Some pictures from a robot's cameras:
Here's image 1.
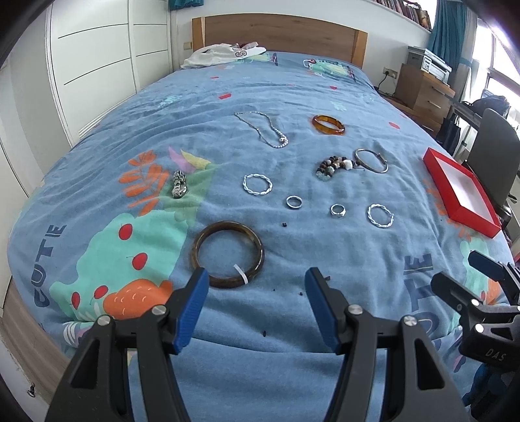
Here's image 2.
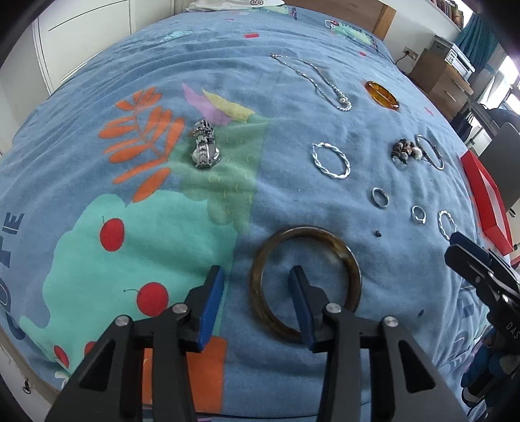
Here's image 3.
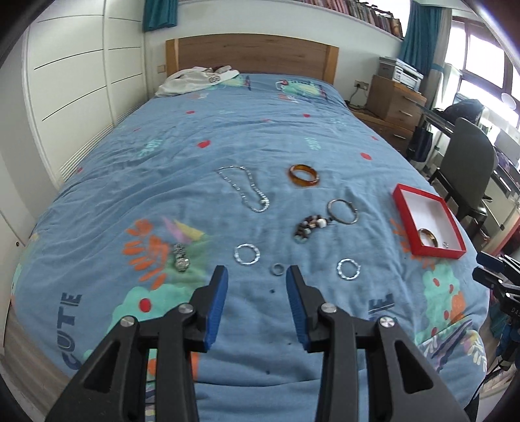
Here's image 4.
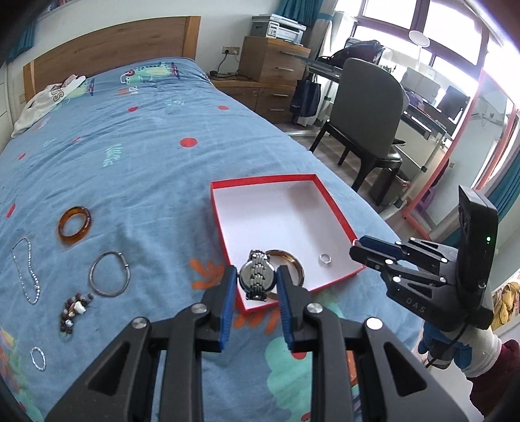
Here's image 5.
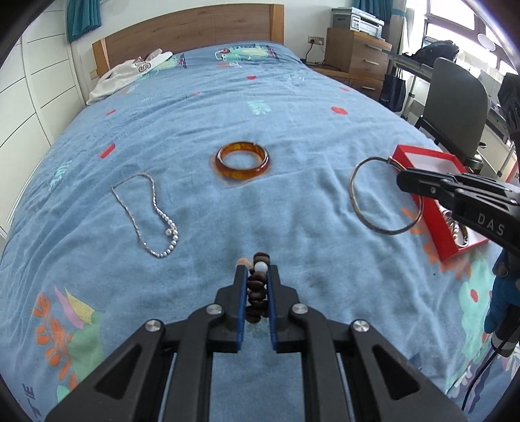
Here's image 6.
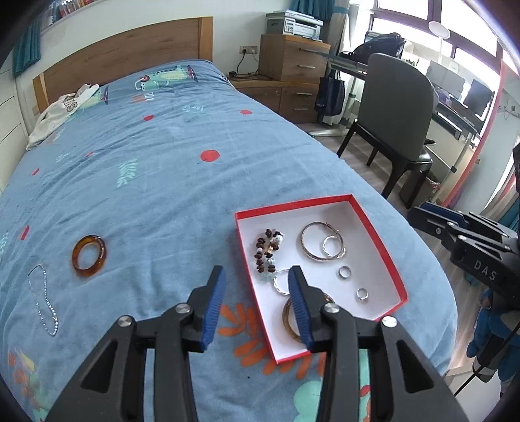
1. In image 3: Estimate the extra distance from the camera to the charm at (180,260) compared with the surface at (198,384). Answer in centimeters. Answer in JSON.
{"value_cm": 12.8}
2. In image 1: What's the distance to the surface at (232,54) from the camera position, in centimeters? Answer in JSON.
{"value_cm": 103.2}
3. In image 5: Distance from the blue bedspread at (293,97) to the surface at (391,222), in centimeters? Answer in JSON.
{"value_cm": 42.2}
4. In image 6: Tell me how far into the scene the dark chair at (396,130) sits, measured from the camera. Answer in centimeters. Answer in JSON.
{"value_cm": 68.4}
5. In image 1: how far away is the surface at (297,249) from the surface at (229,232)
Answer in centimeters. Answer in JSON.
{"value_cm": 7.6}
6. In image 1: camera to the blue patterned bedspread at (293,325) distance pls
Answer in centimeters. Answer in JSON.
{"value_cm": 15.4}
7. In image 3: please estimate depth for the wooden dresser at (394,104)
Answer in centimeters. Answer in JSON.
{"value_cm": 127.9}
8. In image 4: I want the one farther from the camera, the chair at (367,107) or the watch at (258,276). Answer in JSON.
{"value": "chair"}
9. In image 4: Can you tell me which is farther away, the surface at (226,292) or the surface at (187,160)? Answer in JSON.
{"value": "surface at (187,160)"}
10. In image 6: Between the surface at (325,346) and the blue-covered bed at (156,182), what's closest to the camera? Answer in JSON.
{"value": "surface at (325,346)"}
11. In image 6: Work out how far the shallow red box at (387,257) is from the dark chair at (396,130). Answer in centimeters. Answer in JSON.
{"value_cm": 77.5}
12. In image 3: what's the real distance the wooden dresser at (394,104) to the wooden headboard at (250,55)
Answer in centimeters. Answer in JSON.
{"value_cm": 137.2}
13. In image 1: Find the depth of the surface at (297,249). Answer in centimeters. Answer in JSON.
{"value_cm": 20.4}
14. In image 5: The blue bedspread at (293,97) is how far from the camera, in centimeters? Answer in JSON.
{"value_cm": 45.9}
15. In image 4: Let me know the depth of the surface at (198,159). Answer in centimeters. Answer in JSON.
{"value_cm": 40.7}
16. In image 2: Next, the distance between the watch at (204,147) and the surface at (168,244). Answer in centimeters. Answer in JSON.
{"value_cm": 8.1}
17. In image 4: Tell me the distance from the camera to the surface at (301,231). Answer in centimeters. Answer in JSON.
{"value_cm": 33.2}
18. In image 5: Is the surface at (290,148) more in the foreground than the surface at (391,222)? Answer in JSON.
{"value": false}
